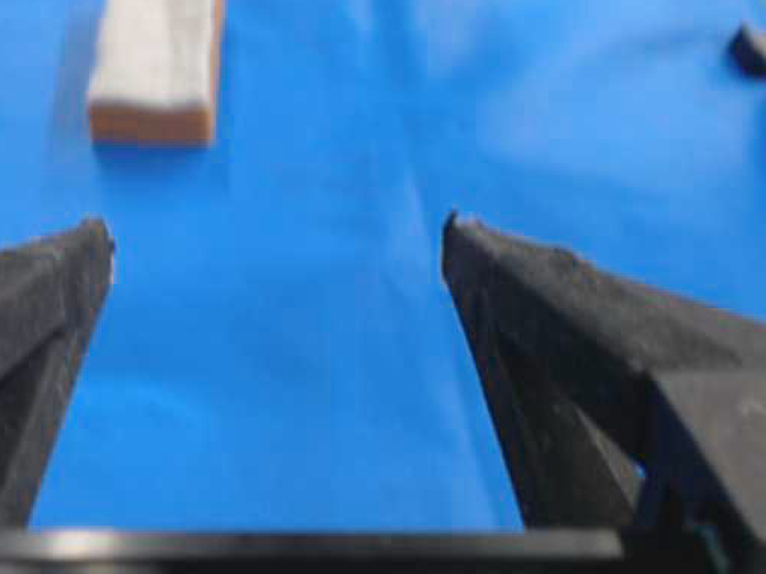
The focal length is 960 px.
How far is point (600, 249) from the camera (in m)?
0.410
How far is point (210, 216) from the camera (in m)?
0.416
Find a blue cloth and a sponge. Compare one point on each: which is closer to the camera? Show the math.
Blue cloth: pixel (298, 348), depth ≈ 37.4 cm
Sponge: pixel (157, 46), depth ≈ 44.6 cm
Depths: 37.4 < 44.6
Answer: blue cloth
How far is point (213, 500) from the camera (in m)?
0.333
